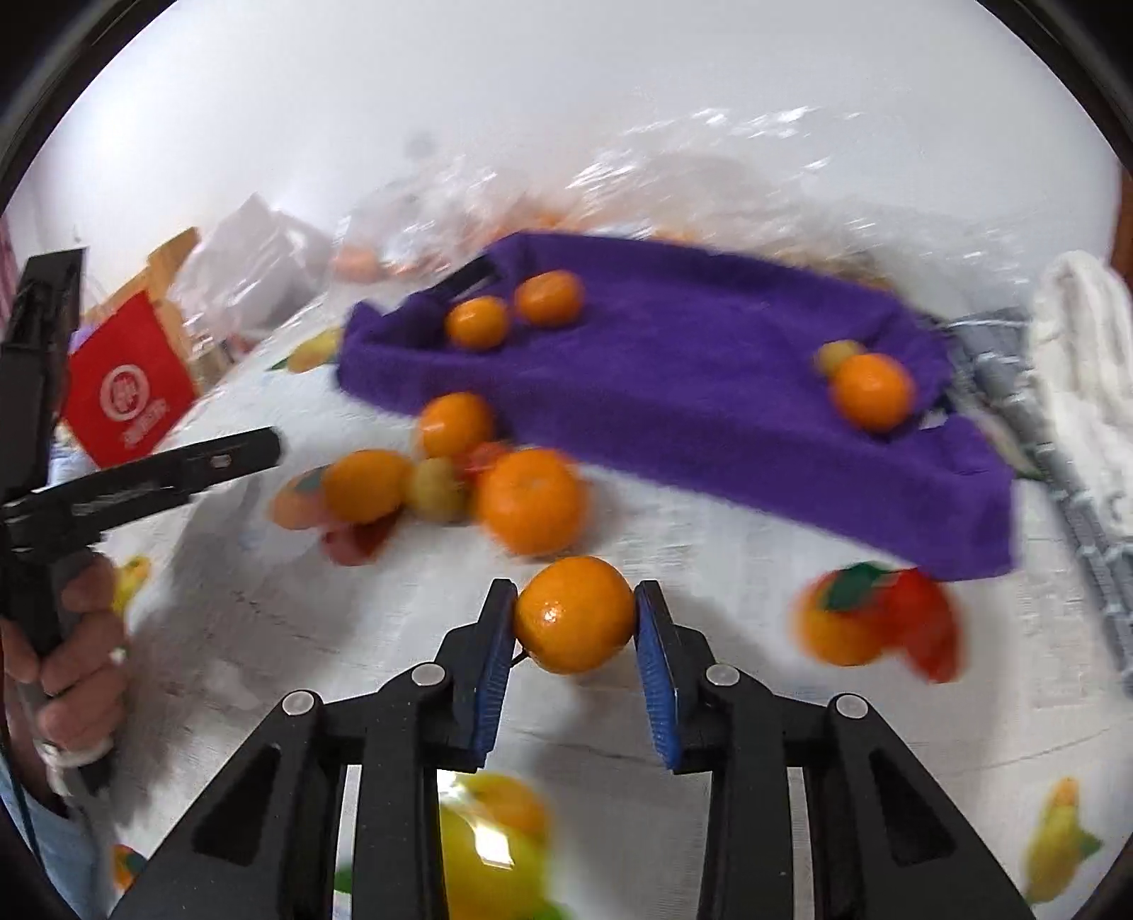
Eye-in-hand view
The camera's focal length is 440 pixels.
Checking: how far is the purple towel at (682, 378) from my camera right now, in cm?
About 22.4 cm

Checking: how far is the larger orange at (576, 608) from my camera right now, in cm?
About 10.4 cm

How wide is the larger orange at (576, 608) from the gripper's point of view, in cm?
About 3.2 cm

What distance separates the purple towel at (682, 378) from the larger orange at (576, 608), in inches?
About 6.2 in

